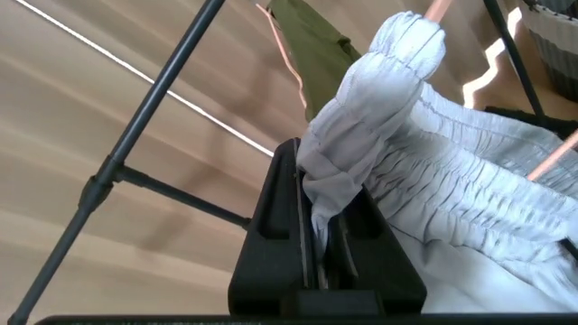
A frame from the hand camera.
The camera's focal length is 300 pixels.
Prompt: What's the distance from my viewpoint to point (133, 14) in inches? Just the number.
Response: 21.5

Prompt: Can you tell how far point (23, 21) is from the camera in inches? Just the number.
Response: 18.6

Prompt: How far from the camera would you say point (57, 203) is in inches? Just the number.
Response: 22.6

Prompt: what is distance of point (123, 50) to the camera
Report lengths in inches. Just the number.
Response: 21.9

